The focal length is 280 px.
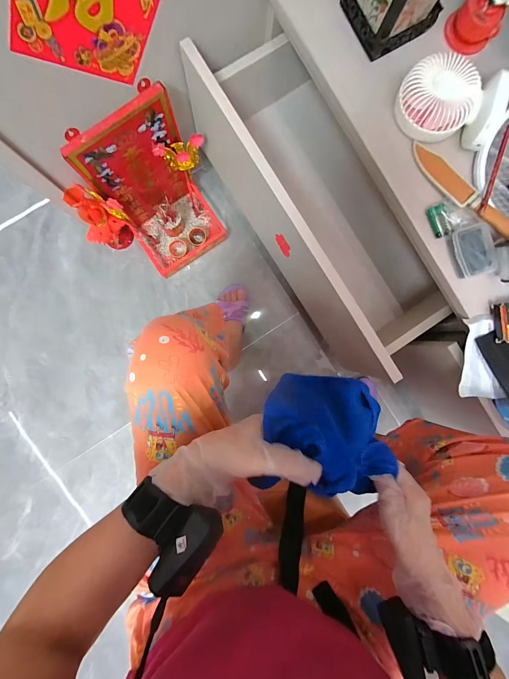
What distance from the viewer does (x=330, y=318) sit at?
1.783 feet

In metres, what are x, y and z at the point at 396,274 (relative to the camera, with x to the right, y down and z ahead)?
(0.333, -0.152, 0.655)

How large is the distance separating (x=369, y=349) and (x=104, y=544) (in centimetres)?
43.3

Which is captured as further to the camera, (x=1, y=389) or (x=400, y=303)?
(x=1, y=389)

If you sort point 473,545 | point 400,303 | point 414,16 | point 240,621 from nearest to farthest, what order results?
point 240,621 < point 473,545 < point 414,16 < point 400,303

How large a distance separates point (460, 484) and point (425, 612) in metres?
0.163

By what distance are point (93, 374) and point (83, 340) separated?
9.9 cm

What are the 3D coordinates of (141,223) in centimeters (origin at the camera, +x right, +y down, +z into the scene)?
(-30.2, -31.0, 74.7)

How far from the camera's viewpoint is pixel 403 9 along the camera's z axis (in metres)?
0.375

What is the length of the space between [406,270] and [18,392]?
102.7 centimetres

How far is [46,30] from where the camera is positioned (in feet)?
1.148

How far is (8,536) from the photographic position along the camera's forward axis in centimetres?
76.4

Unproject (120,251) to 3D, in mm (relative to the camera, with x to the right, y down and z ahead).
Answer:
(-364, -240, 759)

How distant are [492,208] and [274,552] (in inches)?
23.75

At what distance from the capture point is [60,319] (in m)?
0.764

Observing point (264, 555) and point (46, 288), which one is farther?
point (46, 288)

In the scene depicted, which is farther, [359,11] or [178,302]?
[178,302]

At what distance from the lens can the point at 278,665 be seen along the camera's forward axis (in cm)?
23.2

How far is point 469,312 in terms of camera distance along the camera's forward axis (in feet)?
1.489

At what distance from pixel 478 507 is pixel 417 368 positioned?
26.3 cm

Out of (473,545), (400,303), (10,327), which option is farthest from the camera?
(10,327)

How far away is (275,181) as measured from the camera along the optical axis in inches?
17.67

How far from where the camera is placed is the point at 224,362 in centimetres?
40.8
